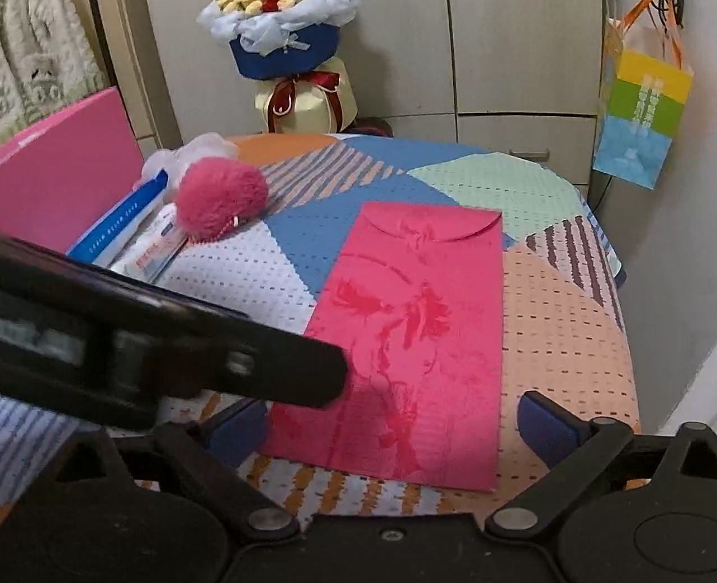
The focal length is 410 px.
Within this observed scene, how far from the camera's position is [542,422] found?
0.349ft

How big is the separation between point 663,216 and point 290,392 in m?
0.705

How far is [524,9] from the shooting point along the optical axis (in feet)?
2.293

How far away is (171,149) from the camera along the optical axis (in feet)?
3.911

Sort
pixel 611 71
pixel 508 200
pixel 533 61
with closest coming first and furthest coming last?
pixel 508 200
pixel 611 71
pixel 533 61

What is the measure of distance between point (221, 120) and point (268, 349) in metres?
1.037

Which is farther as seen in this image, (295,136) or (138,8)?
(138,8)

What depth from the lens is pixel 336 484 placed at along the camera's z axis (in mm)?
135

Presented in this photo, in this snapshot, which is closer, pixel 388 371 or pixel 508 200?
pixel 388 371

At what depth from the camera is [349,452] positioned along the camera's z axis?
144 mm

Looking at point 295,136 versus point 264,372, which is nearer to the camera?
point 264,372

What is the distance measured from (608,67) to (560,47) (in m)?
0.322

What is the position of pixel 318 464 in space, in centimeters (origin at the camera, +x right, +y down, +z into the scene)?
(-1.5, 6.2, 14.2)

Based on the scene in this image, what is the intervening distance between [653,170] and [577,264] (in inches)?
16.85

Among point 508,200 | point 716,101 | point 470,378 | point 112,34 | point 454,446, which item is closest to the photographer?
point 454,446

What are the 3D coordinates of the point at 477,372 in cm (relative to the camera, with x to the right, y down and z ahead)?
(4.8, 3.3, 16.3)

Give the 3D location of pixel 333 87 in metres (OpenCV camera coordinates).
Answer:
(-0.050, -0.375, 0.703)

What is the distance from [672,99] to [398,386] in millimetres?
532

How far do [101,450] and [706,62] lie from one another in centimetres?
67.5

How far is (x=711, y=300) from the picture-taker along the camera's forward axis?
0.404 metres

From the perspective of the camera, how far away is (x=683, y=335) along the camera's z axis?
1.570ft

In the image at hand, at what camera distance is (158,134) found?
113.0cm

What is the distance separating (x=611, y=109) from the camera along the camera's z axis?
456 millimetres
